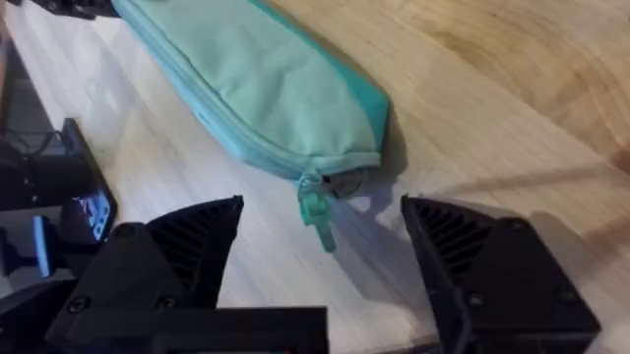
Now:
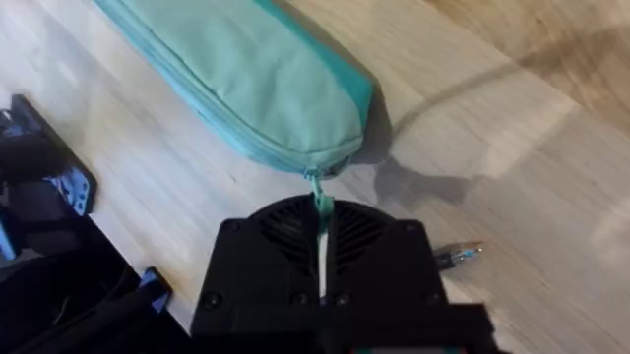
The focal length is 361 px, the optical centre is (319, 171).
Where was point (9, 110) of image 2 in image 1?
[60, 132]
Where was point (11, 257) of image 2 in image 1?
[45, 274]
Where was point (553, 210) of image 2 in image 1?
[593, 303]
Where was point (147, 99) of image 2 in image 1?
[172, 131]
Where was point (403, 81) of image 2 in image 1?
[419, 130]
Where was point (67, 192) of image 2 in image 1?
[90, 214]
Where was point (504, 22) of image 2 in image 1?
[535, 73]
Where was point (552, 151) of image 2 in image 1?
[592, 228]
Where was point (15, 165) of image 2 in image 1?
[48, 181]
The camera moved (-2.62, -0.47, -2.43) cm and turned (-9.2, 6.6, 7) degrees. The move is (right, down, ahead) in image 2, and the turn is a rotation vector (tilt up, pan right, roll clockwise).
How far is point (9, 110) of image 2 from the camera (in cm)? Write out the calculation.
In image 1: (60, 132)
Lens distortion: small
With the camera's turn undone = (60, 132) rotated by (9.2, -6.6, -7) degrees = (-24, 104)
Shift in x = -24 - 9 = -33 px
Pixels from centre = -24 - 319 = -343 px
Depth = (focal length * move right - pixels from centre * move ahead) / shift = (361 * (-2.62) - (-343) * (-2.43)) / (-33) = (-945.82 - 833.49) / (-33) = -1779.31 / (-33) = 53.9 cm
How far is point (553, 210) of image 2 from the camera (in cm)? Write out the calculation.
In image 1: (593, 303)
Lens distortion: small
With the camera's turn undone = (593, 303) rotated by (9.2, -6.6, -7) degrees = (533, 206)
Shift in x = 533 - 553 = -20 px
Pixels from centre = 533 - 319 = 214 px
Depth = (focal length * move right - pixels from centre * move ahead) / shift = (361 * (-2.62) - 214 * (-2.43)) / (-20) = (-945.82 - (-520.02)) / (-20) = -425.8 / (-20) = 21.3 cm
